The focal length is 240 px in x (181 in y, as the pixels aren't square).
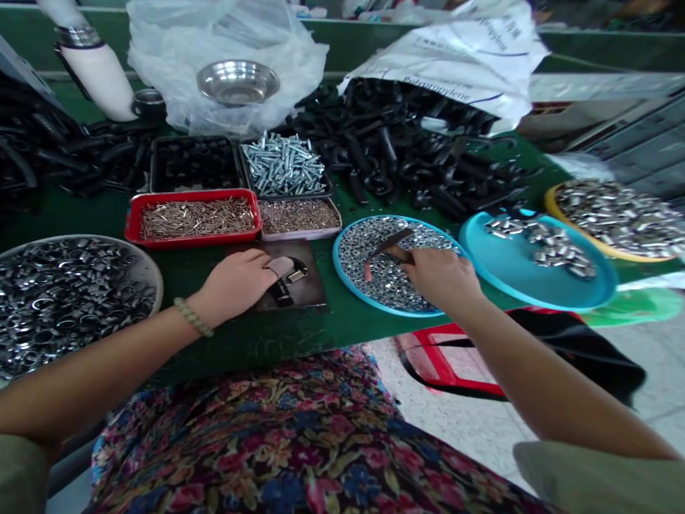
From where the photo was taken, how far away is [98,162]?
0.334 meters

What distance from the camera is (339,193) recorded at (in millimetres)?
531

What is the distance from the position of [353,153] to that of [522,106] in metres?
0.482

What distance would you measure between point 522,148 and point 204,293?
100.0 cm

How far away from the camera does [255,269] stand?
0.884ft

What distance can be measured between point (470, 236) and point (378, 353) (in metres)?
0.910

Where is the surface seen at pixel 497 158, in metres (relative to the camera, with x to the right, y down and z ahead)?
(0.421, -0.374, 0.796)

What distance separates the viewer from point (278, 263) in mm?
289

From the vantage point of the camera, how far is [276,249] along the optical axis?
0.399 metres

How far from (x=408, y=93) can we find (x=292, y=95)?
0.338 m

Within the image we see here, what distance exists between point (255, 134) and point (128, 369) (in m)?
0.621

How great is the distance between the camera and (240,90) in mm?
532

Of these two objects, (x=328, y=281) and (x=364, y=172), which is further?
(x=364, y=172)

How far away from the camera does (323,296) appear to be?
0.392 metres

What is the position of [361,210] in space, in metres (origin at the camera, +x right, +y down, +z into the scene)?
(0.036, -0.131, 0.525)

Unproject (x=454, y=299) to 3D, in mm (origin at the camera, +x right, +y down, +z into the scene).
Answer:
(136, 72, 360)

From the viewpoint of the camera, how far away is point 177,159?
39.1 centimetres

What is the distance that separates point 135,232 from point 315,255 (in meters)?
0.298

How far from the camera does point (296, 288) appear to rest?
36.9 cm
